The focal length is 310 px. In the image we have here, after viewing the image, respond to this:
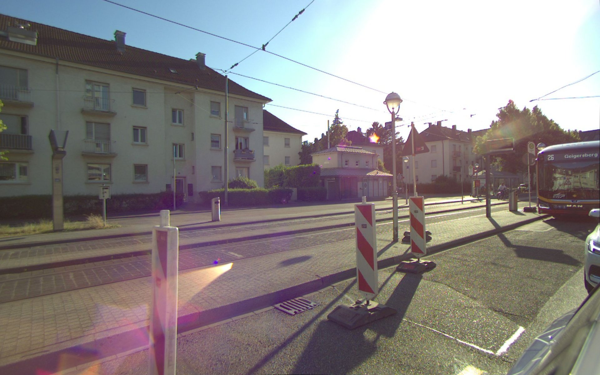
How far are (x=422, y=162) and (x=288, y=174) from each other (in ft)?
134

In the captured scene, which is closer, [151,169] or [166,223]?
[166,223]

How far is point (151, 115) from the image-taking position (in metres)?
25.0

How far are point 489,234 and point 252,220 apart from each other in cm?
918

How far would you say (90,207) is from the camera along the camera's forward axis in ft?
62.0

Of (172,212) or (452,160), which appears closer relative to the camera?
(172,212)

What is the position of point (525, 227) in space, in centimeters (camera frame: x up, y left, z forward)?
(-144, -794, 1072)

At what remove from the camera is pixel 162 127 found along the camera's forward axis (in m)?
25.5

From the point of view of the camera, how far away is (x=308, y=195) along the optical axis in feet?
99.2

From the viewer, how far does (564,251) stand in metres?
6.83

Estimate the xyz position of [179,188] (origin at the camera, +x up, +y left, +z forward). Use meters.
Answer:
(-0.37, 10.22, 27.21)

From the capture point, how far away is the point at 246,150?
97.5 feet

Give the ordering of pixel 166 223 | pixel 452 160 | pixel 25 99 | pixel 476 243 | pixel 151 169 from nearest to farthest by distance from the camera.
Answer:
pixel 476 243 < pixel 166 223 < pixel 25 99 < pixel 151 169 < pixel 452 160

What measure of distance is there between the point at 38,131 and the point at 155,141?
7.33m

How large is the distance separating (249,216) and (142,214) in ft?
25.4

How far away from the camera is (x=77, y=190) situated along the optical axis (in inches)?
856

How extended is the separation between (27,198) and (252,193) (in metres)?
14.2

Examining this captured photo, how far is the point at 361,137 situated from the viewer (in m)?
76.7

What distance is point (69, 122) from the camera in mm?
21494

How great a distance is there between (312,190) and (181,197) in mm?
12683

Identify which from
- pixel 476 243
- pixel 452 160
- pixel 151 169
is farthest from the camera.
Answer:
pixel 452 160

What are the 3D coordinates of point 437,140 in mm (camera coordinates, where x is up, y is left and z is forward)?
(8356, -28308, 62058)

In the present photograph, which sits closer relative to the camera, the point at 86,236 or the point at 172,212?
the point at 86,236
